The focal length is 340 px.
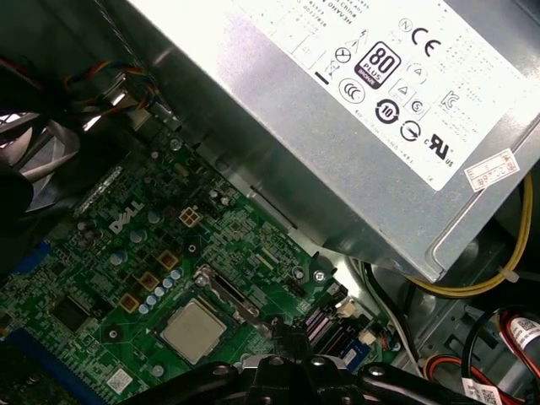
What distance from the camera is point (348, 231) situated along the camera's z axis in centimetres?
11.6

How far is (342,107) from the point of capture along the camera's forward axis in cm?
8.9

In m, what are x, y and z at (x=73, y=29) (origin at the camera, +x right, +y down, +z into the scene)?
(-0.078, -0.071, 0.132)

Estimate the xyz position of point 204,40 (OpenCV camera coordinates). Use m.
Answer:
(-0.017, -0.044, 0.088)

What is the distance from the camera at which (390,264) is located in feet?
0.355

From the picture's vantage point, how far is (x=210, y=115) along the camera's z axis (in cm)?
13.2

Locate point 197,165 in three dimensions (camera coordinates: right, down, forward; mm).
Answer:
(-48, -28, 226)

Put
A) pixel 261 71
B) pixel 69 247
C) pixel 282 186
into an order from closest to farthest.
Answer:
pixel 261 71 → pixel 282 186 → pixel 69 247

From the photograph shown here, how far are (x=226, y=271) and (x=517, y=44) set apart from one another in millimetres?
187

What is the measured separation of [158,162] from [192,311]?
10.1 cm

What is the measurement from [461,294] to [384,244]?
121 mm

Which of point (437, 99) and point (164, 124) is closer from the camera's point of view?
point (437, 99)

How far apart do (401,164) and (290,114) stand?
1.29 inches

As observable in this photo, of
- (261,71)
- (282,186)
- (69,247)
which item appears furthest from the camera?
(69,247)

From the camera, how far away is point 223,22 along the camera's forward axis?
8.8cm

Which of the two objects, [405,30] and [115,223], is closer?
[405,30]

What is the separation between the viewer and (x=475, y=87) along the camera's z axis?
9.2 centimetres

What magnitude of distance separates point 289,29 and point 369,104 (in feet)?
0.096

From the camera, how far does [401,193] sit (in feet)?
0.294

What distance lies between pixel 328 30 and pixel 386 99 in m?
0.024

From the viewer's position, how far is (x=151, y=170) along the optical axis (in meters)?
0.224

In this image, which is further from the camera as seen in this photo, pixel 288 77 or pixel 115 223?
pixel 115 223

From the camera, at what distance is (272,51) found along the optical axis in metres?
0.089
